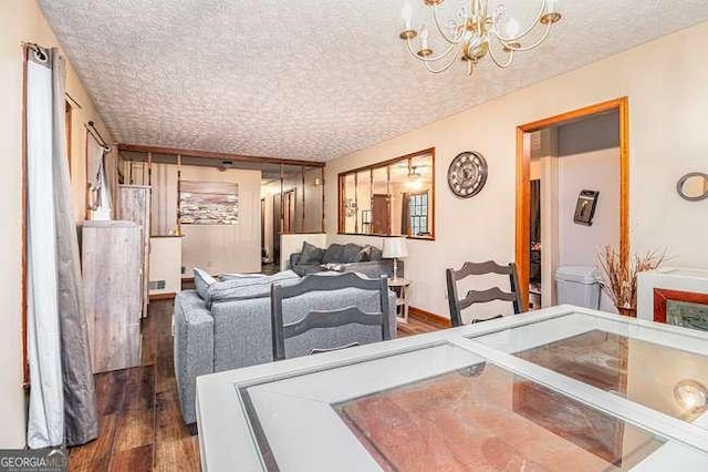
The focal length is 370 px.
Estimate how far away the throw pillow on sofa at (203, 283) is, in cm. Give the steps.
Edges: (193, 268), (217, 283)
Physical size ≈ 20.1 cm
Size in the image = √((217 − 193)² + (283 − 268)²) = 28 px
Distance from the camera = focal length × physical size / size in the image = 370 × 20.1 / 28 = 265.6 cm
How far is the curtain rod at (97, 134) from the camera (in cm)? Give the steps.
Edges: (87, 122), (107, 151)
Physical size ≈ 35.9 cm
Size in the image = √((107 − 87)² + (151 − 122)²) = 35 px
Distance from the camera = focal length × physical size / size in the image = 370 × 35.9 / 35 = 379.5 cm
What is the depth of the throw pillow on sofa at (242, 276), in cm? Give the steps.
Edges: (218, 277), (265, 274)
Physical size ≈ 35.2 cm
Size in the image = √((265 − 218)² + (277 − 274)²) = 47 px
Distance from the camera = focal length × physical size / size in the image = 370 × 35.2 / 47 = 277.1 cm
